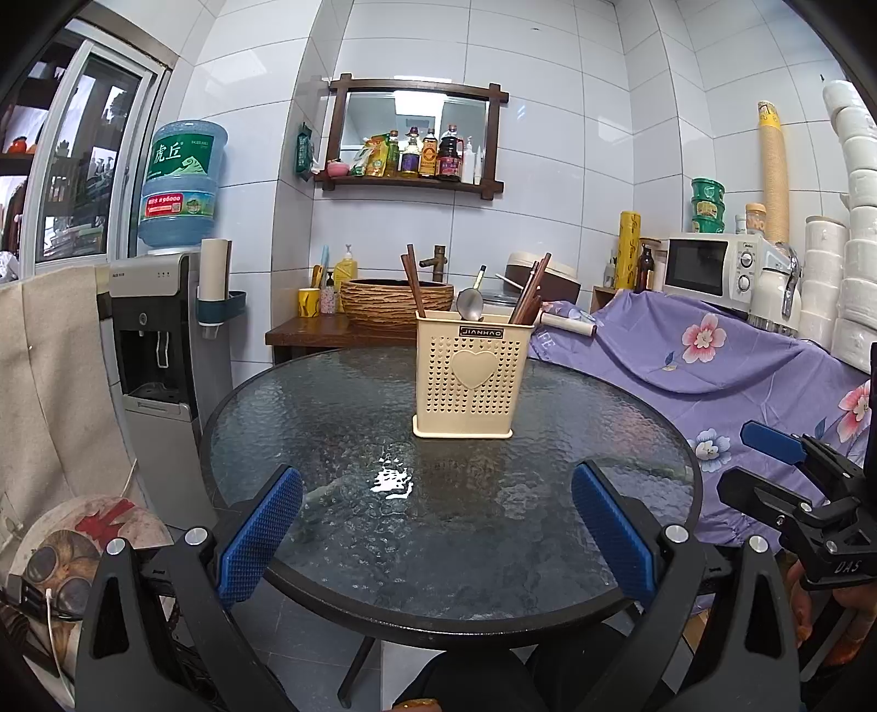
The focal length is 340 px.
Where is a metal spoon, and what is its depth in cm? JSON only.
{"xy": [470, 305], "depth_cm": 41.2}
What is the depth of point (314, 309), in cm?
121.3
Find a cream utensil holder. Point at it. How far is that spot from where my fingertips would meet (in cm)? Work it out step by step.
Where the fingertips would meet: at (437, 456), depth ≈ 13.1 cm
Cream utensil holder: at (472, 375), depth ≈ 41.1 cm
Ahead = object depth - fingertip depth = 41.1 - 13.1 = 28.0 cm
Right of the fingertips ≈ 4.2 cm
Down from the fingertips ≈ -2.6 cm
Distance = sqrt(ahead^2 + right^2 + down^2) = sqrt(28.0^2 + 4.2^2 + (-2.6)^2) = 28.4 cm
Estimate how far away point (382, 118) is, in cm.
114.7
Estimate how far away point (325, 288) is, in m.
1.221
